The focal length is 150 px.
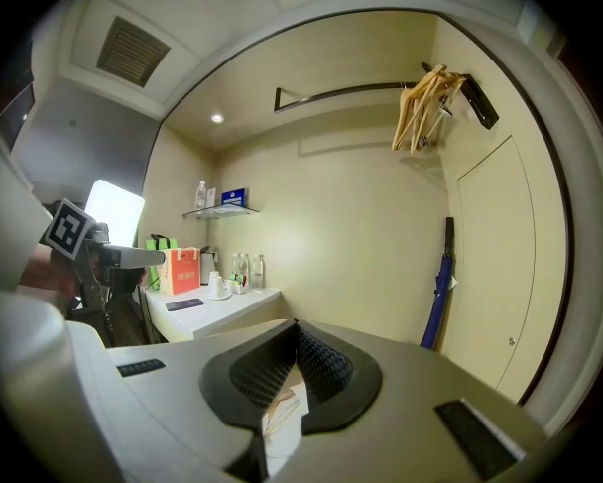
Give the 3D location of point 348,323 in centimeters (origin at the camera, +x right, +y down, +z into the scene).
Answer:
(25.5, 44.1, 73.2)

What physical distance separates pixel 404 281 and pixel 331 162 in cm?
73.8

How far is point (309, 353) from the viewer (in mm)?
85

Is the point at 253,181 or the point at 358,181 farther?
the point at 253,181

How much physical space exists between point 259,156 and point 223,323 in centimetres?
106.9

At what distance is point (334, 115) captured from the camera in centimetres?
79.2

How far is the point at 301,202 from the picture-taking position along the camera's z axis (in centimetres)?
85.7

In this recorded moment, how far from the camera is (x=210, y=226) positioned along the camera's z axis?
117.0cm

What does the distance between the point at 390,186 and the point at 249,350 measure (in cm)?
84.5

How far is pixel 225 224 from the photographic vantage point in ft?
3.592

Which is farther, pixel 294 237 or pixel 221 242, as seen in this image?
pixel 221 242

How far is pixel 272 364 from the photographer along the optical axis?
7.8 cm

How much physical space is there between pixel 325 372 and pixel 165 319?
0.755 metres

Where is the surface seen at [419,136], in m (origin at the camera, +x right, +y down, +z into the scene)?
(0.510, -0.454, 0.479)

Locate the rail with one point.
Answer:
[341,90]

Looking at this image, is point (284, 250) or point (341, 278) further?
point (284, 250)

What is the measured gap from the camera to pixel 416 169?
0.626 meters

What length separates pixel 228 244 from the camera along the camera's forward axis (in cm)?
107.7
